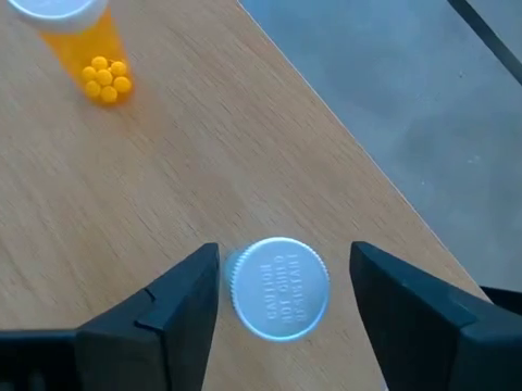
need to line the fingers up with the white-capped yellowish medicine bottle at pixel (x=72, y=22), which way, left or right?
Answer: left
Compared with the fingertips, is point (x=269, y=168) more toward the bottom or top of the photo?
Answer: top
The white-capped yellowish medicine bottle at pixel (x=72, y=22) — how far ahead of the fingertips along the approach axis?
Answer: approximately 0.8 centimeters
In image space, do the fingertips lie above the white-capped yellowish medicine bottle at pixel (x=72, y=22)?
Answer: no
